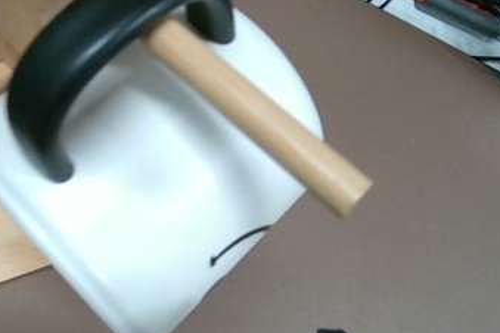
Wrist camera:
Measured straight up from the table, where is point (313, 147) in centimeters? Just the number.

33.4

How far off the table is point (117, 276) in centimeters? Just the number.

28.8

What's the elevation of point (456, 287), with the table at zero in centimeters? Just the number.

0.0

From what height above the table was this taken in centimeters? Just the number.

43.4

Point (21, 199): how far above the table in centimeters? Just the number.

29.0

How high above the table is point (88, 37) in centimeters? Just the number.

32.3

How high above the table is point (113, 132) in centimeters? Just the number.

29.2

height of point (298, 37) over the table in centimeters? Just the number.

0.0

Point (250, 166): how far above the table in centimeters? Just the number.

29.2

